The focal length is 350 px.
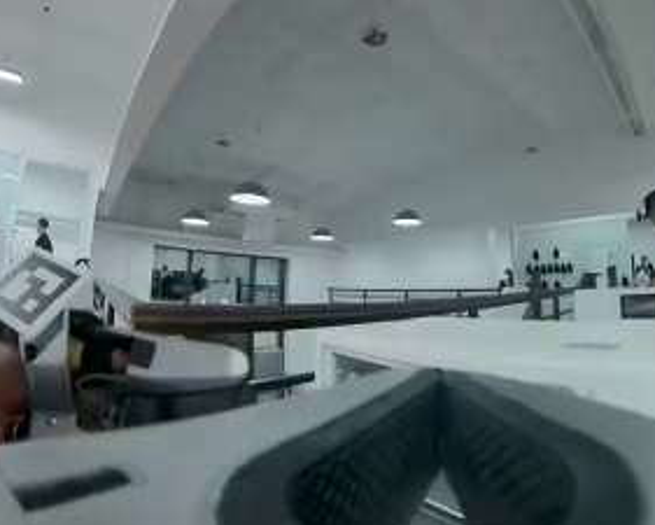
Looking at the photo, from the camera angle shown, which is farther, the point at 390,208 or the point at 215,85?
the point at 390,208

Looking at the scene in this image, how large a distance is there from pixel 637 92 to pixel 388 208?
14.784 ft

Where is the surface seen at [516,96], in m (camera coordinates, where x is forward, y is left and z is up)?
(3.658, -2.295, 2.094)

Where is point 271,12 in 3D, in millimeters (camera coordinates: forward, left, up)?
(2967, 678, 2307)

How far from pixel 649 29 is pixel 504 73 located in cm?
166.7

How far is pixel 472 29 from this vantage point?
8.778 ft

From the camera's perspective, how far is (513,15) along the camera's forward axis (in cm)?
235.7

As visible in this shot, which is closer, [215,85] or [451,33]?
[451,33]

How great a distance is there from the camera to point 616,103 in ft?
10.136

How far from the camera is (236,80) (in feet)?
13.872

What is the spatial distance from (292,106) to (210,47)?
1438mm

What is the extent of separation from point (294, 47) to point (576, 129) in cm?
419.4

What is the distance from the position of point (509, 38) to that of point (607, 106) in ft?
6.728

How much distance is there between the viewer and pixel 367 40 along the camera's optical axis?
7.617 feet

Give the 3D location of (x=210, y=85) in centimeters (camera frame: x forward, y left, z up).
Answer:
(439.8, 163.2, 221.7)

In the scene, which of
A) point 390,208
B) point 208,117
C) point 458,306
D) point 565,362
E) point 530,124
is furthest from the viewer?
point 390,208

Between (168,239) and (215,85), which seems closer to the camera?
(215,85)

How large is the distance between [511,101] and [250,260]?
5.223 meters

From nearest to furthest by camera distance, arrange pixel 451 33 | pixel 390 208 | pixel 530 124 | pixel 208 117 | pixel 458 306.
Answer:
pixel 458 306 → pixel 451 33 → pixel 530 124 → pixel 208 117 → pixel 390 208

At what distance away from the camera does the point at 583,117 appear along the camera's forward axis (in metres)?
3.737

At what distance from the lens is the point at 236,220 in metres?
7.008

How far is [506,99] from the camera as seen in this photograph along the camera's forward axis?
3716mm

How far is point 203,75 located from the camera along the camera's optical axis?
4.181m
